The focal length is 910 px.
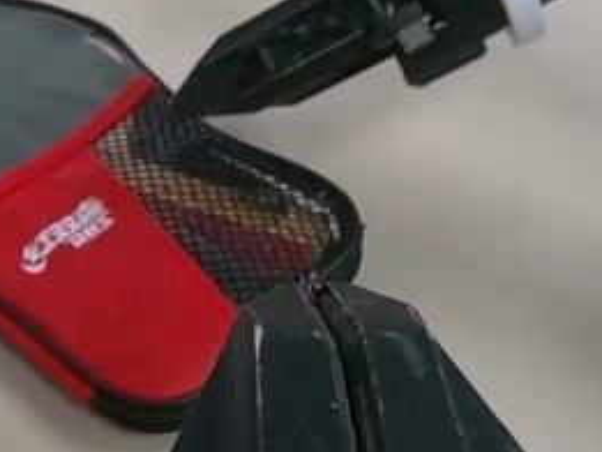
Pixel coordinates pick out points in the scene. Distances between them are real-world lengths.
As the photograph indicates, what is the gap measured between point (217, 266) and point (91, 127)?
0.084 meters

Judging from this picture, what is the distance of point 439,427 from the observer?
0.227 ft

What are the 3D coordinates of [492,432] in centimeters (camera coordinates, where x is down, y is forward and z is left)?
(1.6, 7.1, -1.5)

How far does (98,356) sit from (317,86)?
4.79 inches

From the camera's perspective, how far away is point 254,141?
1.226 feet

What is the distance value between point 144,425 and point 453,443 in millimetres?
203

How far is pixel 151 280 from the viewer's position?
291 millimetres

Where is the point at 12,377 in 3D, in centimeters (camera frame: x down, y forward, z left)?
(4.6, 26.9, 8.8)

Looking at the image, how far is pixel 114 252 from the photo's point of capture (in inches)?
11.72

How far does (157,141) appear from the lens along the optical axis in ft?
1.129

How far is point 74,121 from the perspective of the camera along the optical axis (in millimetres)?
345

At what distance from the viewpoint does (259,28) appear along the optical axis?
30.9 centimetres

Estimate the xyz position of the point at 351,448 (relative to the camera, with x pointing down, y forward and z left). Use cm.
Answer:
(1.6, 6.6, -0.4)

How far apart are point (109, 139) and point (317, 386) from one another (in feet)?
0.929

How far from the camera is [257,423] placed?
6.7 cm

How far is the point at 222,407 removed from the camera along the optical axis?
7.1 centimetres

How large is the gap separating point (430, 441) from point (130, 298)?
226mm
